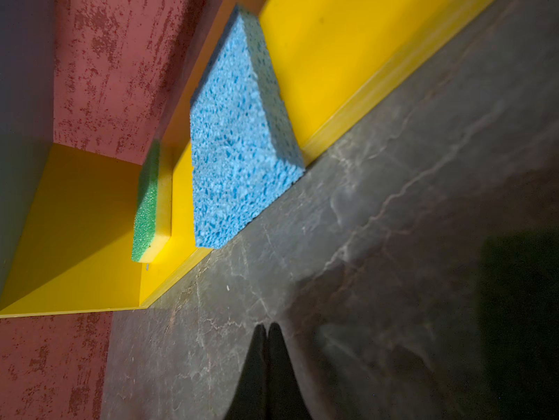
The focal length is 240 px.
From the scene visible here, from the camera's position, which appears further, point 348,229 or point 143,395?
point 143,395

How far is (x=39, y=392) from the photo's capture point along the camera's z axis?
0.425m

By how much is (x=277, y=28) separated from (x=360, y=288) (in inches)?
5.18

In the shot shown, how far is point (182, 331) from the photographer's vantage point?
19.6 centimetres

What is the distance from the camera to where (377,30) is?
81 mm

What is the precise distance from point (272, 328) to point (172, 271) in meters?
0.147

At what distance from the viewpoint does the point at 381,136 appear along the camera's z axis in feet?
0.288

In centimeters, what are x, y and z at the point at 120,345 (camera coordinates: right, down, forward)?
(-26.5, 21.2, 38.0)

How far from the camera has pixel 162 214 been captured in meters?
0.223

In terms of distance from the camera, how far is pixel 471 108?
6.9cm

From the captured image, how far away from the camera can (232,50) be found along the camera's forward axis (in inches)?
5.22

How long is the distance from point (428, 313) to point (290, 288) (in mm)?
55

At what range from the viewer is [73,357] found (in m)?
0.475

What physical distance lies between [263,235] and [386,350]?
75 millimetres

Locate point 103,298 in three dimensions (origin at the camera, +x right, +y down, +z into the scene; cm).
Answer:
(-20.0, 9.3, 25.6)

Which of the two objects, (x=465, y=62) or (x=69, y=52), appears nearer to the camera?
(x=465, y=62)

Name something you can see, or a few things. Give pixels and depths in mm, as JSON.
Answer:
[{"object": "blue sponge", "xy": [241, 145], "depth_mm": 108}]

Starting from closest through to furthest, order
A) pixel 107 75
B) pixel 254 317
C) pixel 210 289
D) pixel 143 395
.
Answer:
pixel 254 317 → pixel 210 289 → pixel 143 395 → pixel 107 75
